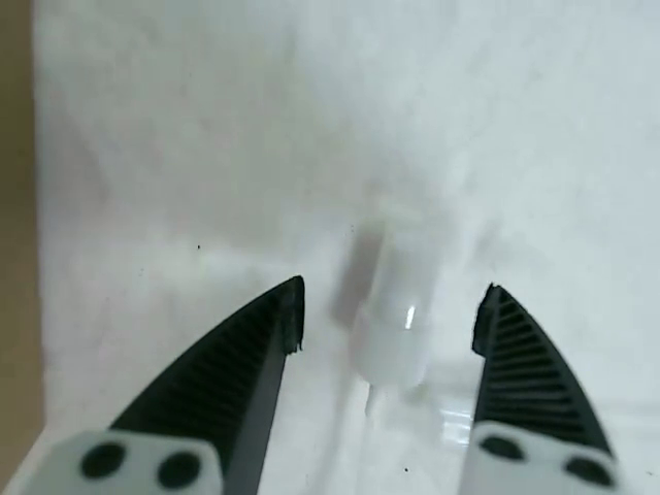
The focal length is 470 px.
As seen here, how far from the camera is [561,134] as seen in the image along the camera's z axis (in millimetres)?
128

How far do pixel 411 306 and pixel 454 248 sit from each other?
0.02 meters

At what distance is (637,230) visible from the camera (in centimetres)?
13.9

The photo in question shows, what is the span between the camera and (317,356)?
0.16 metres

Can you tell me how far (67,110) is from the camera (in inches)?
4.94

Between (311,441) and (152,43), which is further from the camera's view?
(311,441)

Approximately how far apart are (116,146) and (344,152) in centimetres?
6.3

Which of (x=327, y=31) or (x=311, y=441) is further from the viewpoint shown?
(x=311, y=441)

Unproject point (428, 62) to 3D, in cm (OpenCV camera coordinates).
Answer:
(2.6, -4.6, 12.0)

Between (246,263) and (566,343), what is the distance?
107 millimetres

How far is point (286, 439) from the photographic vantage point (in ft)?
0.55

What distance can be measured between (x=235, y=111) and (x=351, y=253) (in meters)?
0.05

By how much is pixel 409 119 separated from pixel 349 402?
9.7cm

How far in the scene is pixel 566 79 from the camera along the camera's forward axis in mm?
122

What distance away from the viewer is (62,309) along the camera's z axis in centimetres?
14.8

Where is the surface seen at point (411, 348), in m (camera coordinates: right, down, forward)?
(0.028, 0.034, 0.149)

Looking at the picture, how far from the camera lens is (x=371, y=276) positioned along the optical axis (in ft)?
0.47

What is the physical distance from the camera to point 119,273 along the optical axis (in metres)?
0.14

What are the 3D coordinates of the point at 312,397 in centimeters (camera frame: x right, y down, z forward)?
(-0.4, 5.3, 16.2)

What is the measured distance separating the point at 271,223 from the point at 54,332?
8.0cm
